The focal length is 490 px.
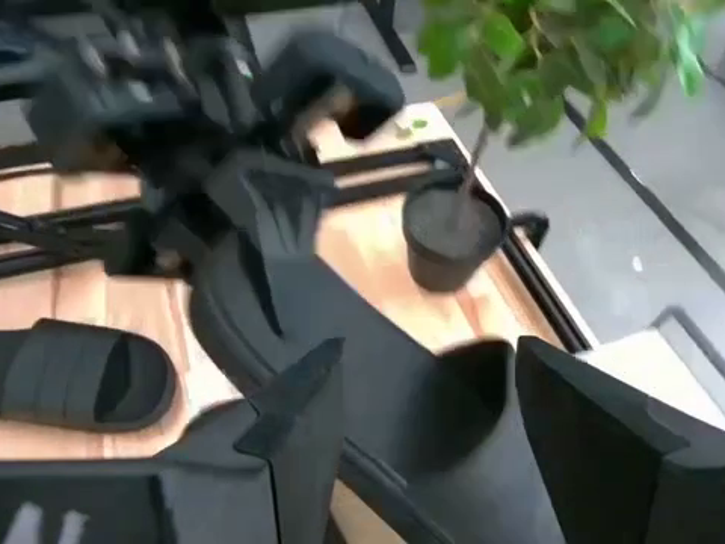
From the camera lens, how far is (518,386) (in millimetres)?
101

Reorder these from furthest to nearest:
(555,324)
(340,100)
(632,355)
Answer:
(555,324) → (632,355) → (340,100)

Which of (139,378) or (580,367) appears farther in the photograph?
(139,378)

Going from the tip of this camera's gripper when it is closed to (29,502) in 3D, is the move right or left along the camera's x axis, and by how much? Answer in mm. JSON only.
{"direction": "left", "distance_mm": 42}

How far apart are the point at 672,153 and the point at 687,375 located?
2208 millimetres

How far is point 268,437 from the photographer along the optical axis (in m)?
0.064

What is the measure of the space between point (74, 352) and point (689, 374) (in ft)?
1.765

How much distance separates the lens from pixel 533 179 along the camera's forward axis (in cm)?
197.9

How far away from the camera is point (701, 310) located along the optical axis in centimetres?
163.5

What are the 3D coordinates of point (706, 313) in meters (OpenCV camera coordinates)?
(1.203, 0.146, 1.628)

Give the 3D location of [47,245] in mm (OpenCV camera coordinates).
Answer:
(-352, -30, 565)

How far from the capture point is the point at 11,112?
754 millimetres

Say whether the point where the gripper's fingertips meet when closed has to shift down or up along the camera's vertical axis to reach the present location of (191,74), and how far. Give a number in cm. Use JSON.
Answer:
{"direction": "up", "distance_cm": 9.8}

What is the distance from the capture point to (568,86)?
0.330 metres

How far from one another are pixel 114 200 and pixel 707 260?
6.535 feet

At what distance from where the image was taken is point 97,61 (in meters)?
0.201

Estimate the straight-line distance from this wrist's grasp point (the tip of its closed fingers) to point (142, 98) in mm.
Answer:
167

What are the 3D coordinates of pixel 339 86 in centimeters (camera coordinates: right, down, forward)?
(-1.0, -8.1, 21.4)

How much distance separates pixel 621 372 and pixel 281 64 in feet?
1.115

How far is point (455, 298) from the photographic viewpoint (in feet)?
1.942

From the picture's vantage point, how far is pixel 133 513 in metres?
0.037

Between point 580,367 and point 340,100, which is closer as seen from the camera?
point 580,367

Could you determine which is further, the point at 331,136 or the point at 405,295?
the point at 331,136

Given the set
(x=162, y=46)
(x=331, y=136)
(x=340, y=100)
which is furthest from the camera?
(x=331, y=136)

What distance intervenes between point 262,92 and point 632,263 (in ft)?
6.037

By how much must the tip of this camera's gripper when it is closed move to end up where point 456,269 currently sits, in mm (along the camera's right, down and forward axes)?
(88, -21, 430)

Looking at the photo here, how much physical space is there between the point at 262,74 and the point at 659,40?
25.0 centimetres
